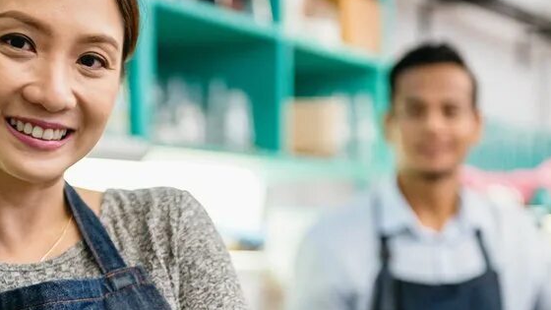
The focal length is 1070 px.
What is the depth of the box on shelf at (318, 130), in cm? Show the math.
Endpoints: (285, 127), (351, 127)
True size ≈ 23.0 cm
Size in pixels = 351 - 285 = 66 px
Distance from the camera = focal length · true size / size in pixels = 1070 · 23.0 / 66 = 372.9 cm
